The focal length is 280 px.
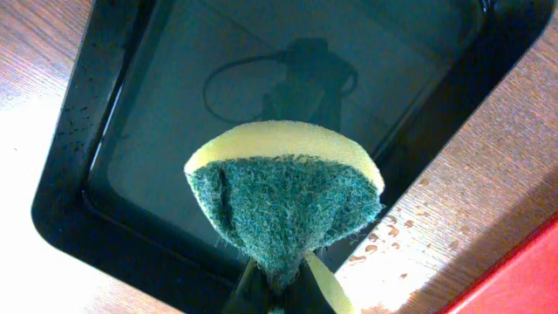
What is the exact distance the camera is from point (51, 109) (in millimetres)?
201

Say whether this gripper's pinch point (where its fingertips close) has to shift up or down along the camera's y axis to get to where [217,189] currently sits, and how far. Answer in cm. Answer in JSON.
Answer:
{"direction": "up", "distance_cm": 2.5}

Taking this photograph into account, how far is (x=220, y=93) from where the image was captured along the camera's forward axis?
0.185m

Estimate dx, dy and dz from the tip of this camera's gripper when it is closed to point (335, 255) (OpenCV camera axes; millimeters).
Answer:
(37, 31, 91)

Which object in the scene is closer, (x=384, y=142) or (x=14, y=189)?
(x=384, y=142)

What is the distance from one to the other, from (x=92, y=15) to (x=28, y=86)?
0.106 meters

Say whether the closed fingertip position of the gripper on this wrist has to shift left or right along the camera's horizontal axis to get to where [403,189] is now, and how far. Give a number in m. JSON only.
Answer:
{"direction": "right", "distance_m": 0.068}

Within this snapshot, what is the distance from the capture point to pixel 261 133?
0.078m

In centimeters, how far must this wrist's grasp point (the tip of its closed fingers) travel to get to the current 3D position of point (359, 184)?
4.0

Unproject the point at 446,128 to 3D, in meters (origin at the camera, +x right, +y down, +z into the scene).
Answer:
(0.087, -0.015, 0.146)

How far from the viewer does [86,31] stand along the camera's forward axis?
140 millimetres

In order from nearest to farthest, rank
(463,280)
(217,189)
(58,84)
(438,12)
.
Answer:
(217,189) → (438,12) → (58,84) → (463,280)

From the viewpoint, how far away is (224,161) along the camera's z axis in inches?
2.82

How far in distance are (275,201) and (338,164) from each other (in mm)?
18

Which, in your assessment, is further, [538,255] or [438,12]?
[538,255]

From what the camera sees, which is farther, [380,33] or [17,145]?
[17,145]

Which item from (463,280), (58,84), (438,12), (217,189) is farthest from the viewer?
(463,280)

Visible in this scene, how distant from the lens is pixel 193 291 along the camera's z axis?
20.9 cm

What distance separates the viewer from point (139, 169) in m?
0.207

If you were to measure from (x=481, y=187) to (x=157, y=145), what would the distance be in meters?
0.229

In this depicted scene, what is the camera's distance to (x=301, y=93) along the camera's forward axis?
180 mm

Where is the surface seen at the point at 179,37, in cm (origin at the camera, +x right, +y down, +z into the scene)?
(-6.3, -7.4, 17.5)

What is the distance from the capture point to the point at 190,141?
19.7cm

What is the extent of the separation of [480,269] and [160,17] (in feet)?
0.947

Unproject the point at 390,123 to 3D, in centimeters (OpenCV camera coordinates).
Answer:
(7.0, -2.2, 18.1)

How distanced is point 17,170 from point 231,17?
207 millimetres

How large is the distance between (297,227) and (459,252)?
20.1 cm
